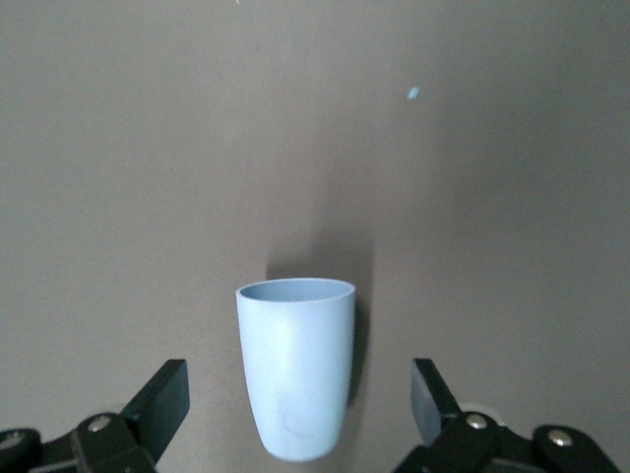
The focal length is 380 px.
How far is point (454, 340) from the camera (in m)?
0.283
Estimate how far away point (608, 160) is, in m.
0.278
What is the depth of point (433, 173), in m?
0.286
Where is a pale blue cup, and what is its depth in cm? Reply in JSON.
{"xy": [296, 322], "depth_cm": 22.4}
